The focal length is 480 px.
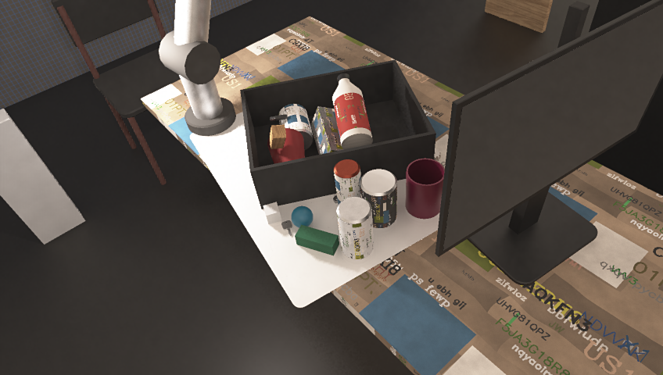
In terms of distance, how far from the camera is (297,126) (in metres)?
1.142

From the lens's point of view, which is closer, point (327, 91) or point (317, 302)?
point (327, 91)

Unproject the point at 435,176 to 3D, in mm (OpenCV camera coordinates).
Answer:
(219, -24, 1012)

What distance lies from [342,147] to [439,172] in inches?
8.47

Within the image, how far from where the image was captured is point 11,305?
79.60 inches

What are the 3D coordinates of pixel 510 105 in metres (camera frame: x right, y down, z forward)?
(0.233, -0.108, 0.625)

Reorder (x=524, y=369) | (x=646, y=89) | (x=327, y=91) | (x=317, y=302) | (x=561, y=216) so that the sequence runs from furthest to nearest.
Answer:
(x=317, y=302), (x=327, y=91), (x=561, y=216), (x=646, y=89), (x=524, y=369)

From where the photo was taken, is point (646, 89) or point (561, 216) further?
point (561, 216)

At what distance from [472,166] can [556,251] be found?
14.77 inches

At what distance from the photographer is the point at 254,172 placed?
99.2 cm

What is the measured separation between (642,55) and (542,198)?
0.948 ft

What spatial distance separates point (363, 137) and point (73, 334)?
1.557 metres

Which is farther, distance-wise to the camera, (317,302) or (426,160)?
(317,302)

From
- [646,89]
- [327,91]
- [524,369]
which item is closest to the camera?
[524,369]

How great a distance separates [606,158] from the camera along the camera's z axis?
80.59 inches

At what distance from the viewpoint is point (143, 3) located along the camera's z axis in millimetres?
2282

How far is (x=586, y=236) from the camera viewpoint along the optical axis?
937 mm

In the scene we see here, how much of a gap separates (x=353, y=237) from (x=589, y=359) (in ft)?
1.450

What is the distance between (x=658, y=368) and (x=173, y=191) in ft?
6.929

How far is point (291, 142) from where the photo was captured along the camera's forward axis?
109.6cm

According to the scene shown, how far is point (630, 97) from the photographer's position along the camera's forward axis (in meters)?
0.825

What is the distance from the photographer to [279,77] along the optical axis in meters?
1.428

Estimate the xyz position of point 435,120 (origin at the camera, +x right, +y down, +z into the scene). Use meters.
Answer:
(0.268, -0.172, 1.229)
